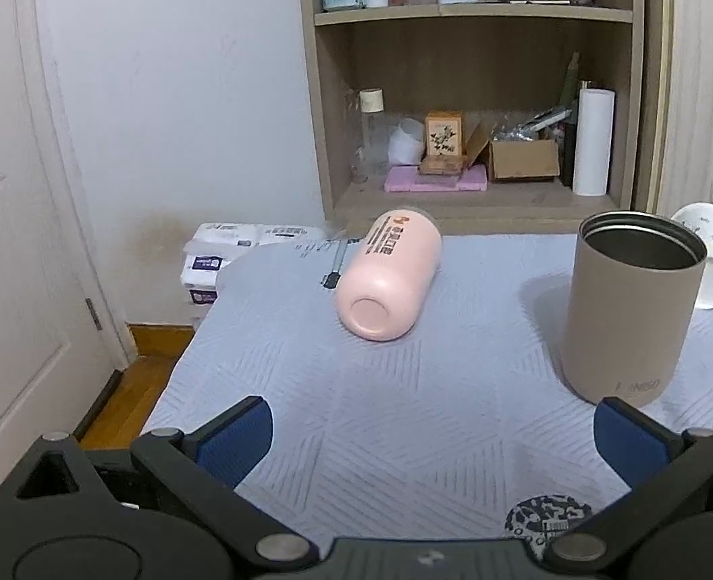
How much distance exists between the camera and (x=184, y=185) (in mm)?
1272

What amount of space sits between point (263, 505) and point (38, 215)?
4.209 feet

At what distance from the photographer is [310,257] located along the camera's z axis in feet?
1.619

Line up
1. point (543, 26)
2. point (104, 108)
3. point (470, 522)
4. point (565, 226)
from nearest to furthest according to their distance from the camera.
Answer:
point (470, 522), point (565, 226), point (543, 26), point (104, 108)

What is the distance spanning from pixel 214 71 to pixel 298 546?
48.12 inches

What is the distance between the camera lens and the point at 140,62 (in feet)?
3.633

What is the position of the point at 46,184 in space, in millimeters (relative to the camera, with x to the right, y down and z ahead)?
(-874, -282, 1188)

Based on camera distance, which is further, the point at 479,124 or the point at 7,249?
the point at 7,249

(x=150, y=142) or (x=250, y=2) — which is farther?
(x=150, y=142)

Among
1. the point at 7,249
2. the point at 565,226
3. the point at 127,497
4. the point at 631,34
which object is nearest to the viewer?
the point at 127,497

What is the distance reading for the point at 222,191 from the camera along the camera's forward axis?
49.69 inches

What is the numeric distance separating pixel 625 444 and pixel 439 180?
0.776 metres

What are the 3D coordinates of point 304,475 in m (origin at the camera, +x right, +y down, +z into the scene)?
(-0.031, 0.103, 0.268)

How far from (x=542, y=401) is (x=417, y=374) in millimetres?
85

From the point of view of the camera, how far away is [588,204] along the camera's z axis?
752 mm

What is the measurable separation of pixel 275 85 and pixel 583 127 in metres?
0.695

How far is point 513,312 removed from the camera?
0.380 meters

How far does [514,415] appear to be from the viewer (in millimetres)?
289

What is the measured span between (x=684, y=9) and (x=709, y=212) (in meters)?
0.354

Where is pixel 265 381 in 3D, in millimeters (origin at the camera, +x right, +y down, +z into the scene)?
(-64, 63, 342)

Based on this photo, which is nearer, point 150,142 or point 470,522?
point 470,522

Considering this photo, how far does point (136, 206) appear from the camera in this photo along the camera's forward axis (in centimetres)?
132.5

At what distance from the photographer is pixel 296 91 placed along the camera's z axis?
1.092 metres
